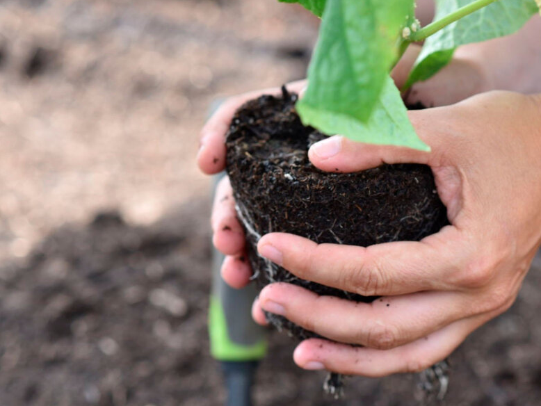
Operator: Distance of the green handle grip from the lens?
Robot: about 55.0 cm
